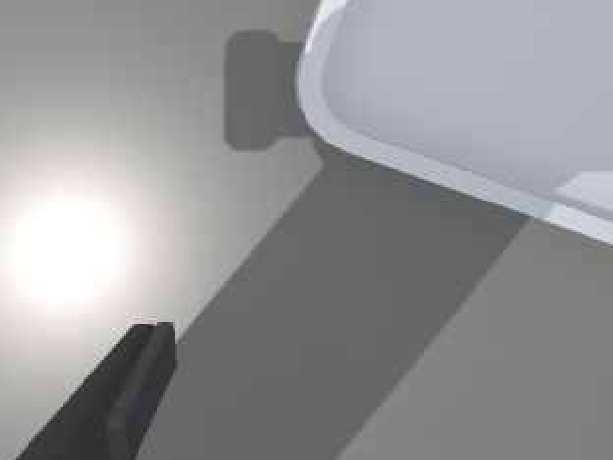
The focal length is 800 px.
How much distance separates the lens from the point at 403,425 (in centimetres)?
24.7

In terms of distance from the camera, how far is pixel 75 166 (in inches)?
8.68

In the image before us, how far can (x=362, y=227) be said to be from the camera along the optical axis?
9.15 inches

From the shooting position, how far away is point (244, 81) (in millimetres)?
220

